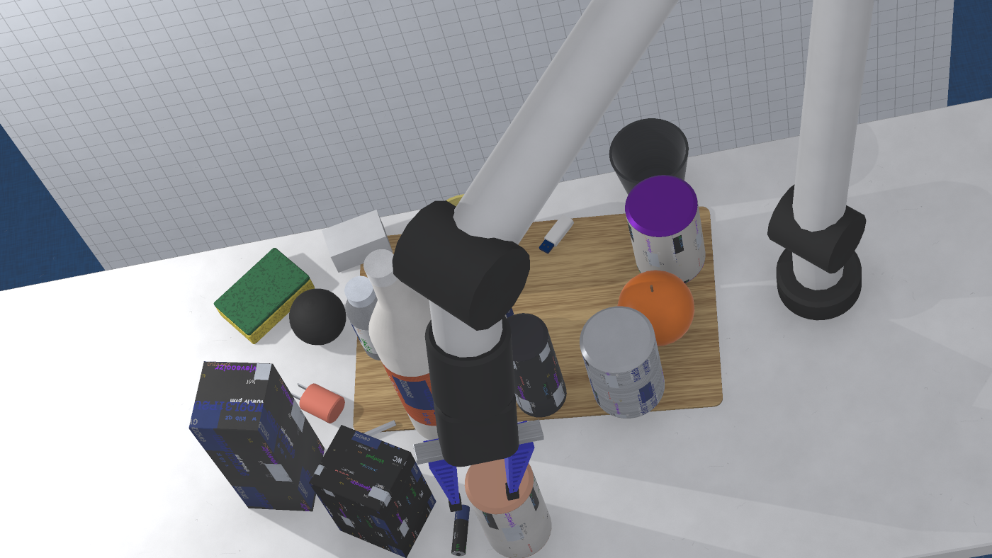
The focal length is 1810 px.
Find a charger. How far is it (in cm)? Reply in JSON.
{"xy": [321, 402], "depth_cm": 188.4}
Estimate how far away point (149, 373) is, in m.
1.968
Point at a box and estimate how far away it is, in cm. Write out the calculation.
Pixel: (256, 435)
Opposite edges: (214, 462), (300, 410)
Apparent size = sqrt((300 - 214)^2 + (462 - 410)^2) = 100 px
Real size: about 9.9 cm
Distance = focal length * real size / apparent size = 1810 * 9.9 / 100 = 179.2 cm
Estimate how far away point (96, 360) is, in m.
1.989
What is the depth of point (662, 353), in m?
1.867
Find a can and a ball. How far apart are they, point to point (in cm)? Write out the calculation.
Can: pixel (622, 362), depth: about 174.6 cm
Ball: pixel (317, 316), depth: about 190.0 cm
Difference in the image plane: about 31.2 cm
Depth difference = 190.0 - 174.6 = 15.4 cm
Total distance = sqrt(difference in the image plane^2 + depth difference^2) = sqrt(31.2^2 + 15.4^2) = 34.8 cm
